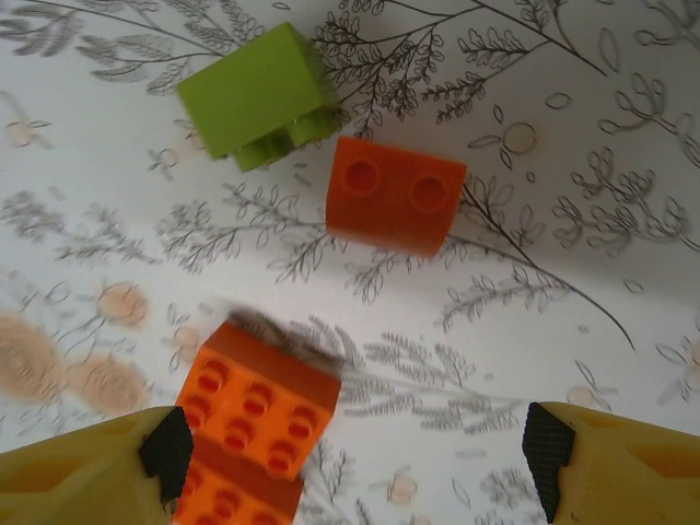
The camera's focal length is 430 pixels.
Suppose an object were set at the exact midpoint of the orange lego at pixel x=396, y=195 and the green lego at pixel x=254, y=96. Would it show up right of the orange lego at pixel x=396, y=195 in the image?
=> no
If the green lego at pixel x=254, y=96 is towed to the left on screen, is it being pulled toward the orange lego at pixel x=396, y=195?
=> no
